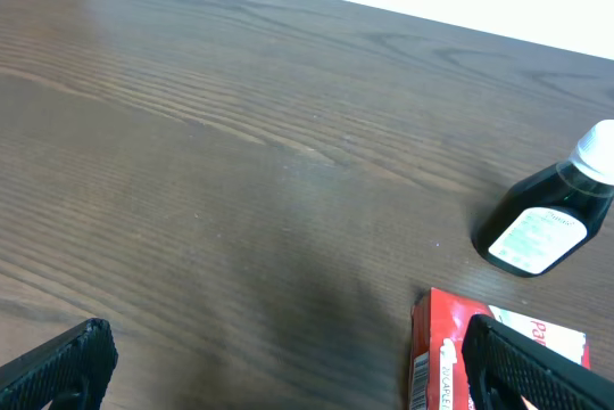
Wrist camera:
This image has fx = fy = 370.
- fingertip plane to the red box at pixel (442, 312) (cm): 8.7
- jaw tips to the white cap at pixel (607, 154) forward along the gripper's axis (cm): 11.0
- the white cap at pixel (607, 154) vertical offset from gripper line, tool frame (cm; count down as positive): -1.3
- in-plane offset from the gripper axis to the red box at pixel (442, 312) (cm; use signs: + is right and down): +9.2, +7.2
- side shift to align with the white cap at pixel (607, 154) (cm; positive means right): +16.9
